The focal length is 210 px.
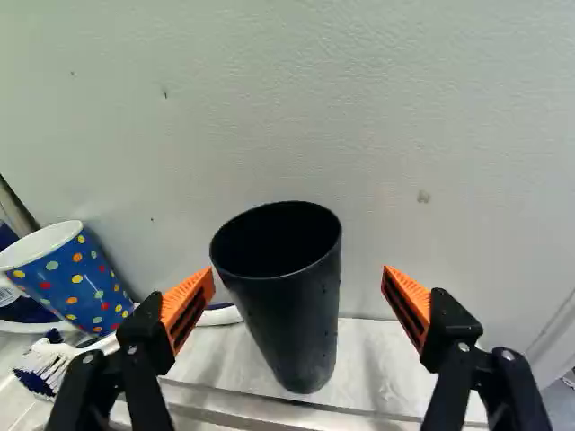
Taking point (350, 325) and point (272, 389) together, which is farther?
point (350, 325)

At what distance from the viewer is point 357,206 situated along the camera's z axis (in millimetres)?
187

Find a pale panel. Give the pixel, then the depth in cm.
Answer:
(432, 134), 14.8 cm

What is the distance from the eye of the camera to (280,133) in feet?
0.546

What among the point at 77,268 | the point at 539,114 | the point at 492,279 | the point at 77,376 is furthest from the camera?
the point at 77,268

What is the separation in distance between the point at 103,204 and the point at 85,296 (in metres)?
0.114

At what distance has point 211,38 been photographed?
0.142 metres

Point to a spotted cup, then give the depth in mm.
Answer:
(75, 279), 239 mm

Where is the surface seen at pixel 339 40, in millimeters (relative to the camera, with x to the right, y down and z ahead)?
(27, -113, 131)

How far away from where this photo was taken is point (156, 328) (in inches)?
4.21

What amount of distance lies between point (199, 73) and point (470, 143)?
19.8 cm

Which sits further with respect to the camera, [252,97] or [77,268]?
[77,268]

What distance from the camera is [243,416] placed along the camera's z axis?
0.195 metres

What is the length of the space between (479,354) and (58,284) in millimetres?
372

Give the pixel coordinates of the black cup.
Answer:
[293, 296]

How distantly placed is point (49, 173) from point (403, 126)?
0.367 m

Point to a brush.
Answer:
(45,363)

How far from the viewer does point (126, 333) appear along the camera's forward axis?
10.0 cm

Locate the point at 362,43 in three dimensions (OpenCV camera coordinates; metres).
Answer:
(0.041, -0.110, 0.129)

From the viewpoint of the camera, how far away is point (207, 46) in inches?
5.70

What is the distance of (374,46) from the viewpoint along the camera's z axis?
129 mm
